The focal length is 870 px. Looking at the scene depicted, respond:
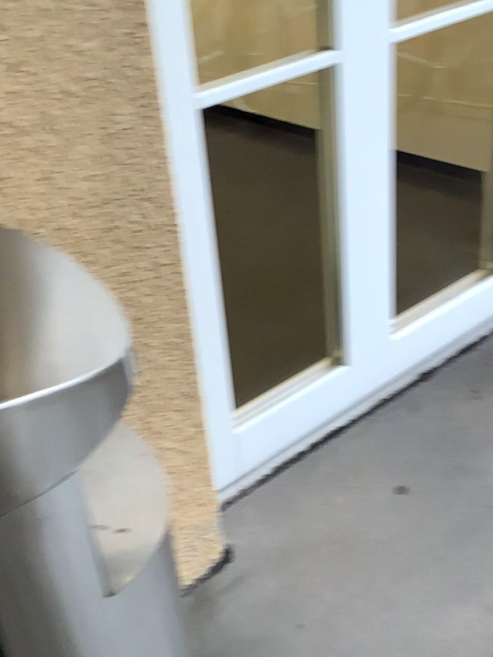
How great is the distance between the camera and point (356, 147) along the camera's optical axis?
72.8 inches

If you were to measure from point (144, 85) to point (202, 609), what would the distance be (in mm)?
1037

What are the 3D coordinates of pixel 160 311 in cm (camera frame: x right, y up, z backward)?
(-15, 3, -150)

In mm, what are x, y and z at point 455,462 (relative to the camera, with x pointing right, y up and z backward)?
(487, -311, -2059)

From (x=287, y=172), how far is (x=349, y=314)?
1776 mm

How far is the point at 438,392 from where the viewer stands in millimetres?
2287

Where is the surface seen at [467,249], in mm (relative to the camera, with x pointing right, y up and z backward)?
(756, 270, -2976)

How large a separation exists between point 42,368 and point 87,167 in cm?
69

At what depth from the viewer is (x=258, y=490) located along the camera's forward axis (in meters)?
2.03

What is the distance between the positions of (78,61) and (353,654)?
1.15 metres

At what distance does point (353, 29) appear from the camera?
174cm

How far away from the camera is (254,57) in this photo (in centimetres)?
413

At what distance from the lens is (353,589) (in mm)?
1771

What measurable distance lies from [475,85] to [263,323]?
1432 mm

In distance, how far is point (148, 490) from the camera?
2.95ft

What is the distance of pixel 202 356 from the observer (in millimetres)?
1658

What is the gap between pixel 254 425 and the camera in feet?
6.57
